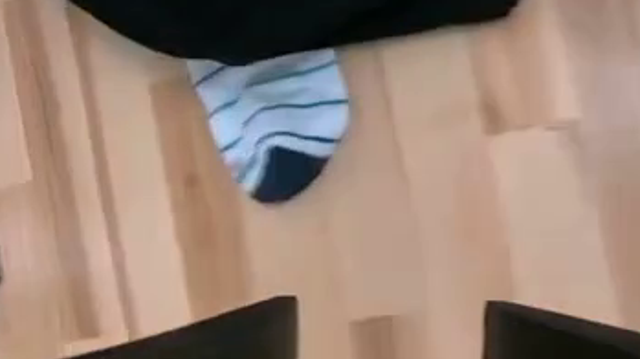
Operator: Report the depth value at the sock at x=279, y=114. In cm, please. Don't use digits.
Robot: Thirty-one centimetres.
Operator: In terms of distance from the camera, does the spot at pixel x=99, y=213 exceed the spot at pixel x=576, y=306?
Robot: Yep.
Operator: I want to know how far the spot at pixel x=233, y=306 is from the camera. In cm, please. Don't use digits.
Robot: Thirty-three centimetres.
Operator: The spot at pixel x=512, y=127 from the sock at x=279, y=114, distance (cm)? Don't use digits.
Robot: Twelve centimetres.
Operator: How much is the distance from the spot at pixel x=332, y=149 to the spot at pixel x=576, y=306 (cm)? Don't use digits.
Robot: Fifteen centimetres.
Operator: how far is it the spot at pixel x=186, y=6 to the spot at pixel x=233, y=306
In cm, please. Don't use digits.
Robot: Sixteen centimetres.
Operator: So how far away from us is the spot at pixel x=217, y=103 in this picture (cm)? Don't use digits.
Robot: Thirty-three centimetres.
